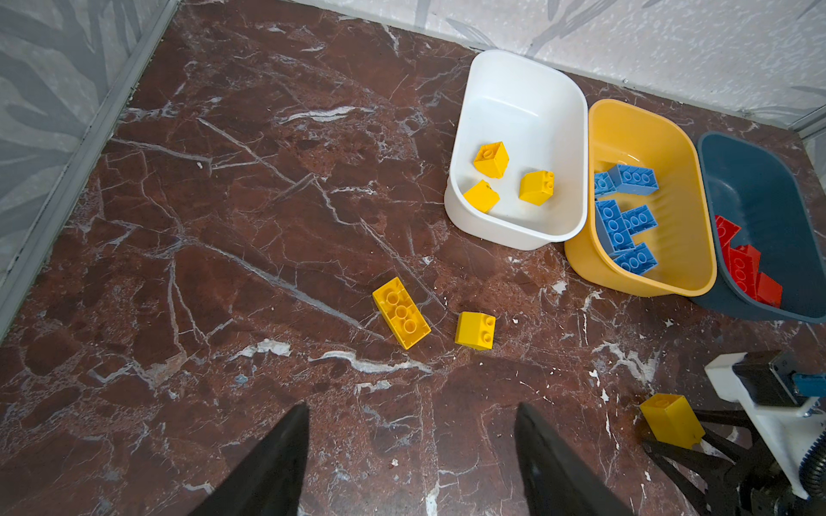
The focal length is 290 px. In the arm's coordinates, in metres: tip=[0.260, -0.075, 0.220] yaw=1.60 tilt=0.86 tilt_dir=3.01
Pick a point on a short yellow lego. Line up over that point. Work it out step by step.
Short yellow lego: pixel (474, 332)
Spot straight below the gripper: (369, 394)
Gap right in the picture ≈ 0.105 m
Gap up in the picture ≈ 0.056 m
Picture right, in the arm's axes = (cos(yaw), sin(yaw)) = (cos(1.60), sin(1.60)) = (-0.029, 1.000)
Picture up, in the arm's axes = (-sin(yaw), cos(yaw)) = (-1.000, -0.029)
Move = gap right × picture right + gap up × picture up = 0.105 × (-0.029, 1.000) + 0.056 × (-1.000, -0.029) = (-0.059, 0.103) m
Goal = tip + move = (0.260, -0.075) + (-0.059, 0.103) = (0.201, 0.028) m
Distance to move = √((-0.059)² + 0.103²) = 0.119 m
Lined up already (within 0.02 m)? 0.119 ≥ 0.02, so no
